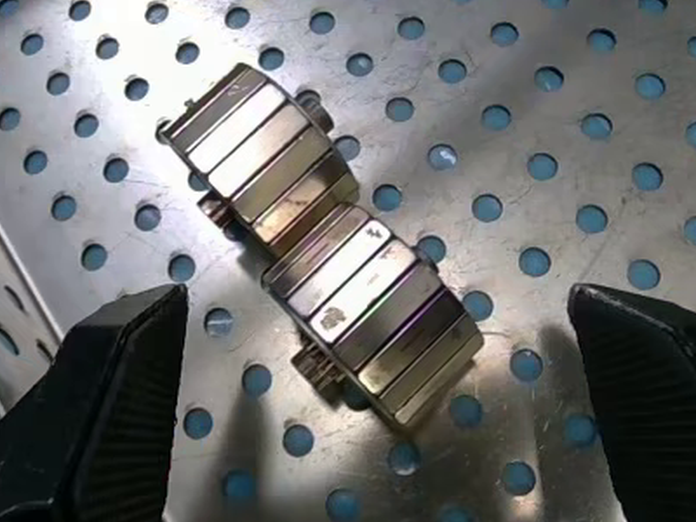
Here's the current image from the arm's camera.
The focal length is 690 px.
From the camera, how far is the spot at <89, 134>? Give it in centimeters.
The depth is 15.2 cm.
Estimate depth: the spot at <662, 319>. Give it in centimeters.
It's roughly 8.4 cm from the lens.
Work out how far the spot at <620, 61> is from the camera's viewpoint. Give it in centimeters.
Its depth is about 14.7 cm.
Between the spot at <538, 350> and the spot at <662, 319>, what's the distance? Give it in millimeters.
Around 49 mm, point to point.
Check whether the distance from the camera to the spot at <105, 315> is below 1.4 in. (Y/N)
N
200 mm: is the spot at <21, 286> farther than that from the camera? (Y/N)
N
